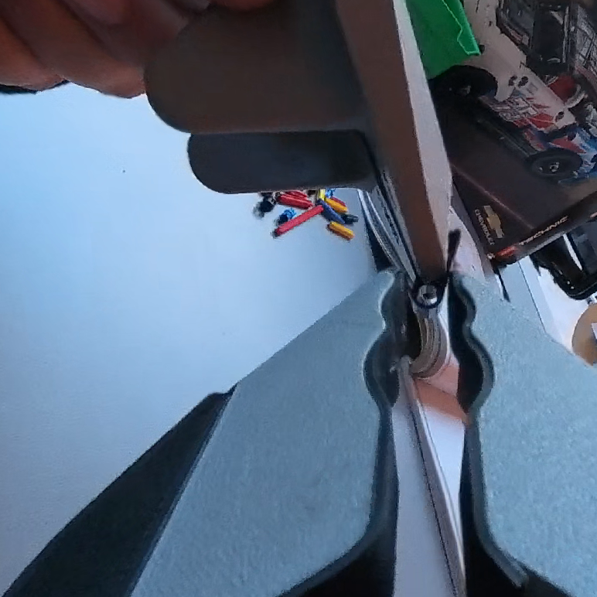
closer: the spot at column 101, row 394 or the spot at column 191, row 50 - The spot at column 191, row 50.
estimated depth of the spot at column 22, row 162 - 0.253 metres.
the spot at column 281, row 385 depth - 0.100 metres.
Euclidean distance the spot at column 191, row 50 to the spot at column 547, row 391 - 0.110 metres.
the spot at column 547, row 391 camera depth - 0.090 metres.
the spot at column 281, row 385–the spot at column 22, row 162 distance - 0.189 metres.
